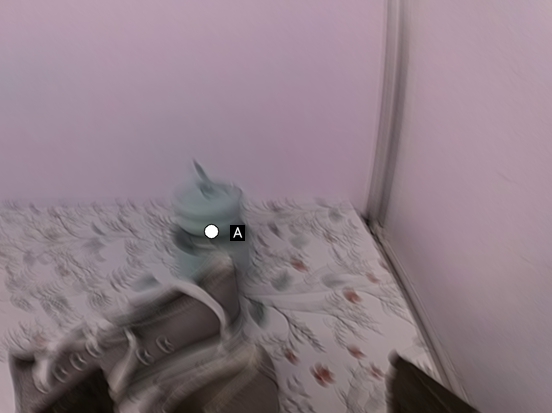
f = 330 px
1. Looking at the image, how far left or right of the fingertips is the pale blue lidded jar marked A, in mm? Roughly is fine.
Left: 31 millimeters
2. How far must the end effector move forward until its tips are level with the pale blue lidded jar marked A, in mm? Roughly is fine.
Around 195 millimeters
